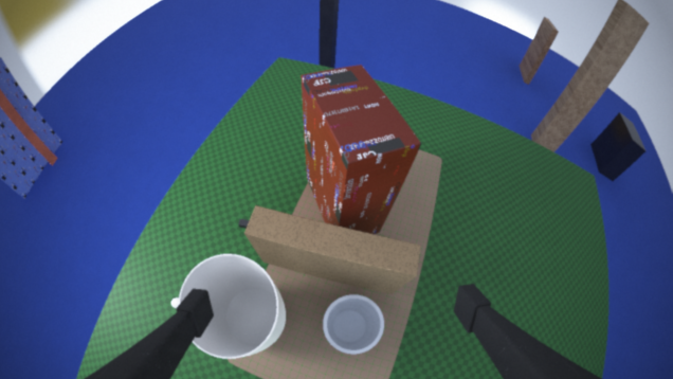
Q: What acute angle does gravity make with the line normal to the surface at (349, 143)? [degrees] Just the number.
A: 0
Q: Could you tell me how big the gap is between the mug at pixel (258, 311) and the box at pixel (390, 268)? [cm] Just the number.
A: 2.7
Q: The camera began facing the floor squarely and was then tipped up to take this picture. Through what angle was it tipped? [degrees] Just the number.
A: 31
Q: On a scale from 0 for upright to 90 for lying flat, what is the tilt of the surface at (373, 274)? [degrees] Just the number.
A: 0
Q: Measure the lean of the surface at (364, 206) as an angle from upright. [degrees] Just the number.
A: 0
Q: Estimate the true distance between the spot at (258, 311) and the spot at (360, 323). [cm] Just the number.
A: 13.0
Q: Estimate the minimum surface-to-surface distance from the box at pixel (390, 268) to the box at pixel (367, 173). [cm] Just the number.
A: 1.2
